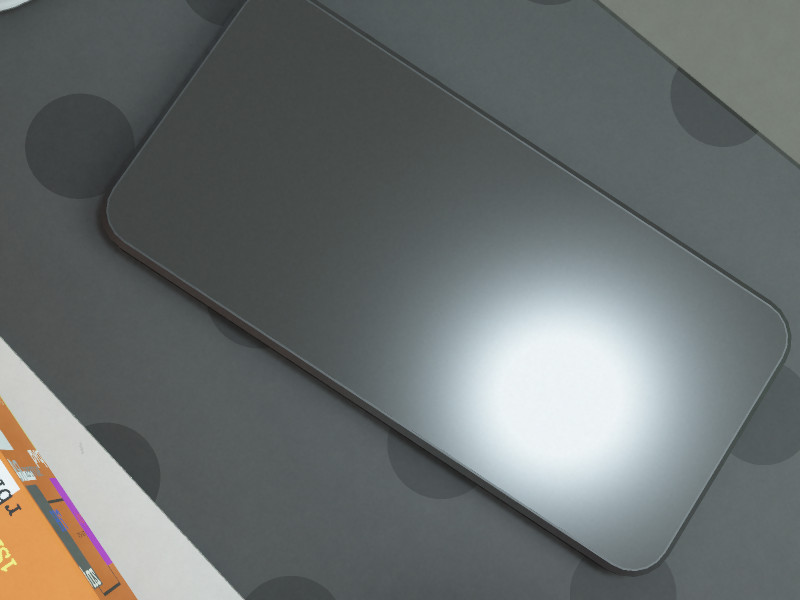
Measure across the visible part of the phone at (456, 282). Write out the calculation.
Real size ≈ 16.0 cm
Opposite edges: (173, 95), (725, 459)
Size in the image = sqrt((725 - 173)^2 + (459 - 95)^2) = 661 px
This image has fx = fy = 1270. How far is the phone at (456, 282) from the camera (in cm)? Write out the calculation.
Distance from the camera = focal length * real size / size in the image = 1270 * 16.0 / 661 = 30.7 cm
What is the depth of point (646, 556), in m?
0.302
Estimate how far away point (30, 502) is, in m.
0.259
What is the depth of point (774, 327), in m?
0.312
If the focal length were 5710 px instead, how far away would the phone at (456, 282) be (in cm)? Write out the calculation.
Distance from the camera = focal length * real size / size in the image = 5710 * 16.0 / 661 = 138.2 cm
